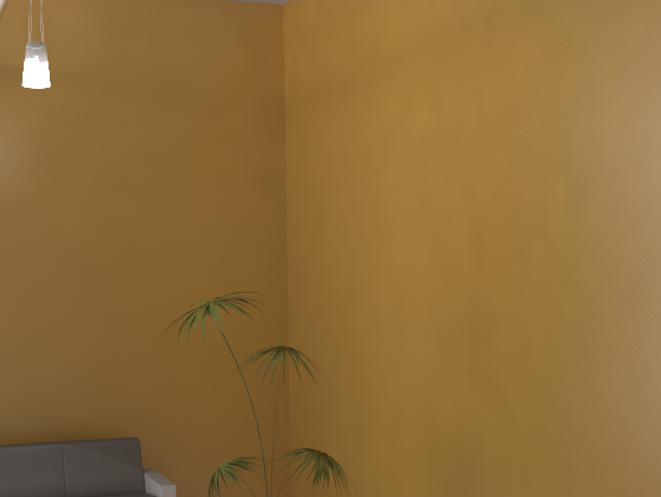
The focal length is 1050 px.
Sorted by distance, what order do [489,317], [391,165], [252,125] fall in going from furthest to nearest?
1. [252,125]
2. [391,165]
3. [489,317]

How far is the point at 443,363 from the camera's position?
6.83 meters

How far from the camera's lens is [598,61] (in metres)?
5.36

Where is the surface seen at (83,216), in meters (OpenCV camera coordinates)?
(-2.07, -0.27, 8.67)

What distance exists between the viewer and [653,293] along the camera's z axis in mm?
5020

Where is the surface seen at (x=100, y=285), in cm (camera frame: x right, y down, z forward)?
(-193, 31, 871)

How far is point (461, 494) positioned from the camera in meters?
6.64

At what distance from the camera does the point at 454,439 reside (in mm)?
6714

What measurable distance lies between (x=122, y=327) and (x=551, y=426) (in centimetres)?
421

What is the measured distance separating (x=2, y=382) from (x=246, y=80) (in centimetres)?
334

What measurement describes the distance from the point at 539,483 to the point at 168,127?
4.64 meters

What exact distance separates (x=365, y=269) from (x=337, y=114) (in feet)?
4.34

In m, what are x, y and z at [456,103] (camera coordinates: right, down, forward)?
(0.79, -0.91, 6.64)

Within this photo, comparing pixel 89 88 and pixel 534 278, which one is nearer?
pixel 534 278

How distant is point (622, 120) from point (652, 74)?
0.29m

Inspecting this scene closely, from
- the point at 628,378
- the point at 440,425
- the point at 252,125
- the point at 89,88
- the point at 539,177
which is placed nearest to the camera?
the point at 628,378

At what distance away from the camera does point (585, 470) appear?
5.50m

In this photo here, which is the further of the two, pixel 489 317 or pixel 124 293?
pixel 124 293

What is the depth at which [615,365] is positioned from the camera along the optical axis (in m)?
5.27

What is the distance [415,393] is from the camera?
7.19 m

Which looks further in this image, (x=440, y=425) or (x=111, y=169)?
(x=111, y=169)

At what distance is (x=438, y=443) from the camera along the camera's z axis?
6.90 m

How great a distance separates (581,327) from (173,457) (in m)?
4.51
